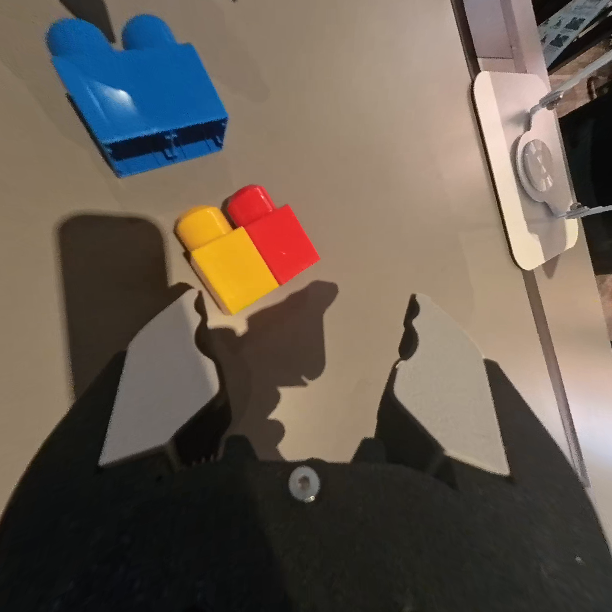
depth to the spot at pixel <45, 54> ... 13 cm
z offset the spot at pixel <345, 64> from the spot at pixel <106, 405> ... 14 cm
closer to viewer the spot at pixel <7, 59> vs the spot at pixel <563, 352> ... the spot at pixel <7, 59>
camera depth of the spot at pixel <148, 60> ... 12 cm
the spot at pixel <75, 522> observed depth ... 5 cm
